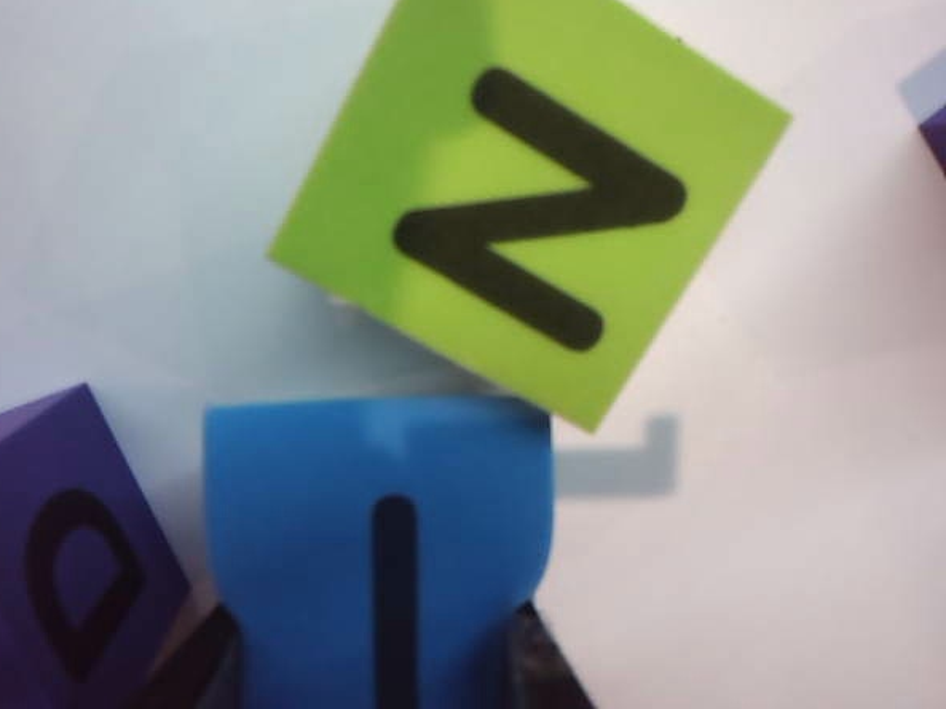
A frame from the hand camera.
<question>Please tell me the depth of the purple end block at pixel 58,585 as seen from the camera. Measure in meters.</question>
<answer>The purple end block at pixel 58,585 sits about 0.111 meters away.</answer>
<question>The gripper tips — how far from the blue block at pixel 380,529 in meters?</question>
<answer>That's about 0.011 meters.</answer>
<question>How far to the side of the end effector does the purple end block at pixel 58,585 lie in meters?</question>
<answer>Around 0.050 meters left.</answer>
